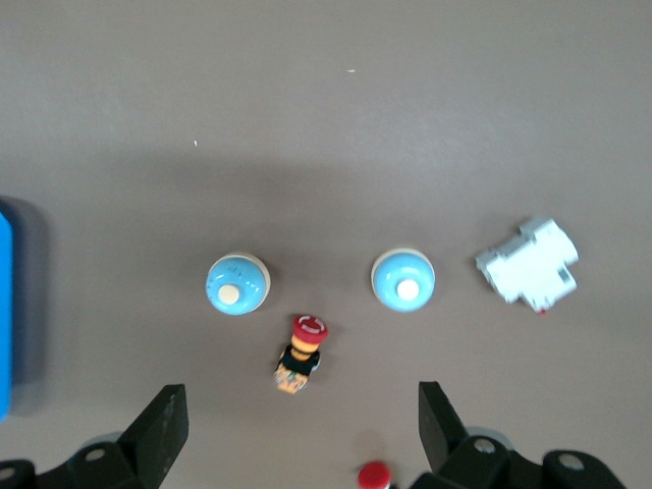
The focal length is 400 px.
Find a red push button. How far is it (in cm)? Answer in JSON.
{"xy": [374, 474], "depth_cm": 44.1}
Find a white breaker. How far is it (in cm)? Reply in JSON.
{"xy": [529, 265], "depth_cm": 36.2}
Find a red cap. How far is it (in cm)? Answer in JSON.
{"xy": [311, 328], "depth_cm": 39.9}
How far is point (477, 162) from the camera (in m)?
0.380
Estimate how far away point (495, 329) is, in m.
0.413
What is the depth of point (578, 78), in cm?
35.8
